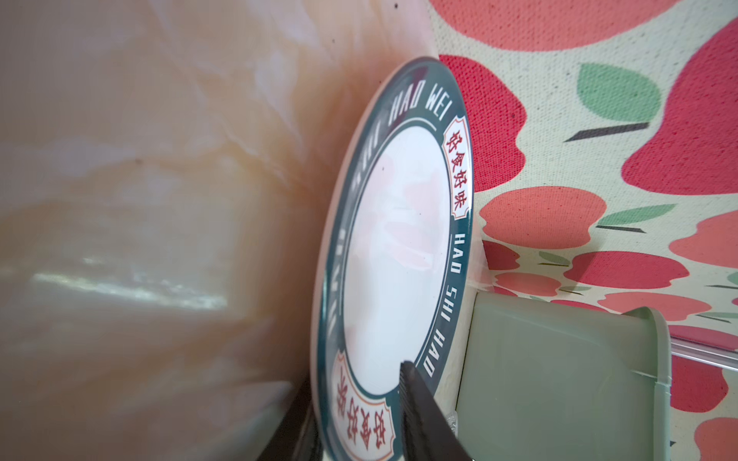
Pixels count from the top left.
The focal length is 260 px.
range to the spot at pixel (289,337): 8.3 cm.
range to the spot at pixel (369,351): 11.7 cm.
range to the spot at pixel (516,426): 31.4 cm.
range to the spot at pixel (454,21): 15.3 cm.
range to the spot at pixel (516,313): 35.5 cm.
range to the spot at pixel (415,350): 16.6 cm.
